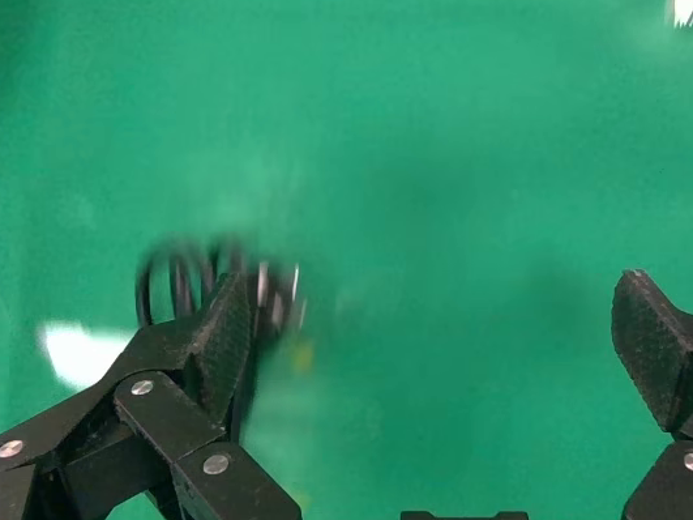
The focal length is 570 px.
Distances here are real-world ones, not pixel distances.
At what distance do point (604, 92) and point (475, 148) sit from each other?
65mm

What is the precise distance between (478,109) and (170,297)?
0.169 m

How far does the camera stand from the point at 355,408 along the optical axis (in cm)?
25.6

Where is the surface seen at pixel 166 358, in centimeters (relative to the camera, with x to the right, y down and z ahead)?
(-3.6, 2.0, 12.0)

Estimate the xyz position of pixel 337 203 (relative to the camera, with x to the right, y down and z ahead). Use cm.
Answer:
(-0.4, -2.7, 26.7)

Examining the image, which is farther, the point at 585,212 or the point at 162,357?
the point at 585,212

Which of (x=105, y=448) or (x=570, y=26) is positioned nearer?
(x=105, y=448)

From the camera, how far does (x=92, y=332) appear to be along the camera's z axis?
0.918 ft

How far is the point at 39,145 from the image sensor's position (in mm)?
295

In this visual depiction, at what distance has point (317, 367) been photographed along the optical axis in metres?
0.260

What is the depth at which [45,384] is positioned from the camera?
0.917ft

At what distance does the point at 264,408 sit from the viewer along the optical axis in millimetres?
262

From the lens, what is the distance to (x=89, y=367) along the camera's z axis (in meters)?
0.277

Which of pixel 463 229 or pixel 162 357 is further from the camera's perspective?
pixel 463 229

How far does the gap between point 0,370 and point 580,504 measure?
275 mm

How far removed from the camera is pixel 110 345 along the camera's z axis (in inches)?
10.89

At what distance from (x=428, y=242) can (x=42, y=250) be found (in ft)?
0.614

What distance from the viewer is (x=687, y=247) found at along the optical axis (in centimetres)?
24.0

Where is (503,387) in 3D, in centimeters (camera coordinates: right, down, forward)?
(7.0, 5.7, 24.7)

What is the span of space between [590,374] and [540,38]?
157 mm

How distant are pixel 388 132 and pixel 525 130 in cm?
6.4
